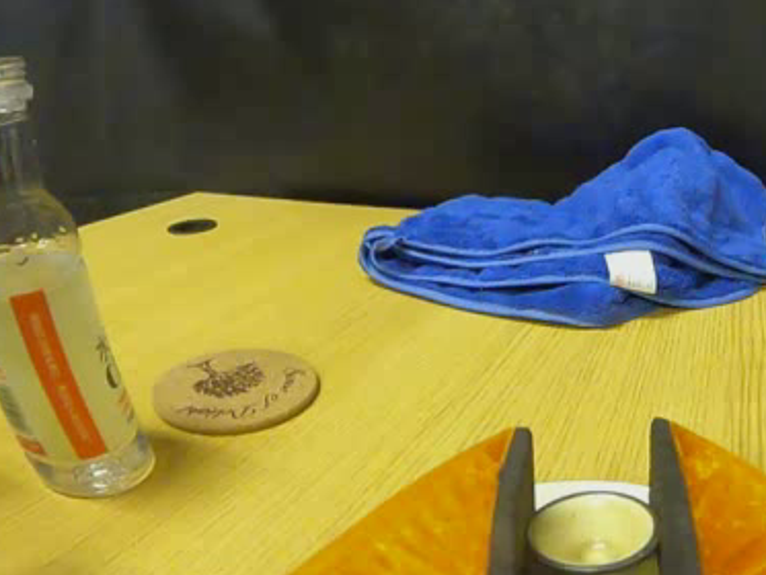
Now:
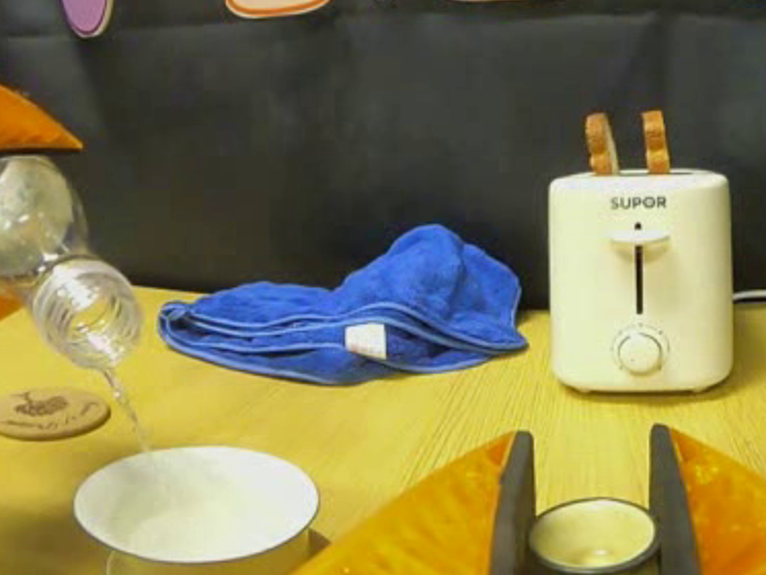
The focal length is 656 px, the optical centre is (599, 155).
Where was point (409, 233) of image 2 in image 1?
[650, 137]
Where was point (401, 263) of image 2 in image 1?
[653, 175]
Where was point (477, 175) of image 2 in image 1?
[729, 72]
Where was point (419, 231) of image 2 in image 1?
[663, 135]
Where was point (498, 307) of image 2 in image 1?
[751, 224]
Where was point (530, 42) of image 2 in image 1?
out of view
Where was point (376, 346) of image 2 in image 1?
[644, 277]
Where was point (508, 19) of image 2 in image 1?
out of view
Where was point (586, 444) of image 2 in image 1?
out of view
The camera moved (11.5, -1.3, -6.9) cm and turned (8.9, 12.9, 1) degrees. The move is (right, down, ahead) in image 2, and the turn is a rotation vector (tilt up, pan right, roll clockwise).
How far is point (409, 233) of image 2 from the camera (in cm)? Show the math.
Same point in image 1: (650, 137)
Lens distortion: too large to triangulate
Depth by eye ~ 70.3 cm
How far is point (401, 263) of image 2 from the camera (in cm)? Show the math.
Same point in image 1: (653, 175)
Lens distortion: too large to triangulate
Depth by eye ~ 60.9 cm
